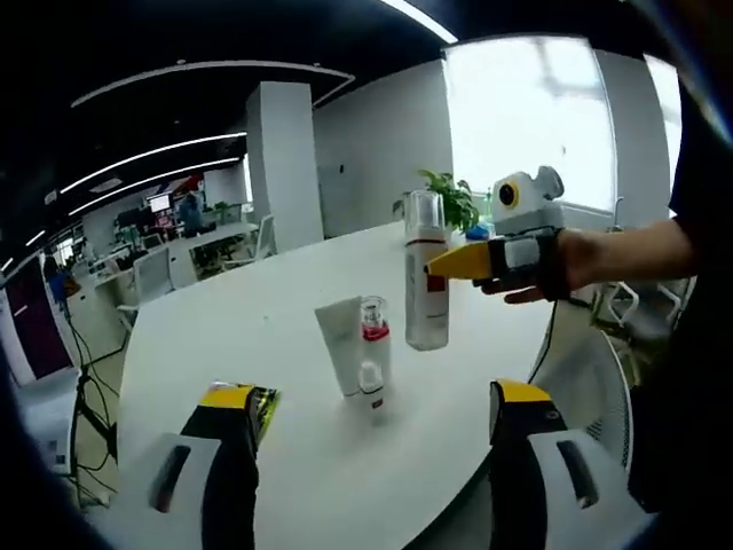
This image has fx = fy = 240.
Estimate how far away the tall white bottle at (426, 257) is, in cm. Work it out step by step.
Physical size ≈ 12.1 cm
Endpoints: (426, 190), (426, 350)
Size in pixels = 350 - 190 = 160 px
Depth = focal length × physical size / size in pixels = 240 × 12.1 / 160 = 18.1 cm
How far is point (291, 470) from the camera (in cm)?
23.4
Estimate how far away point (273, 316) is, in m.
0.616
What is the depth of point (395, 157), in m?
2.747
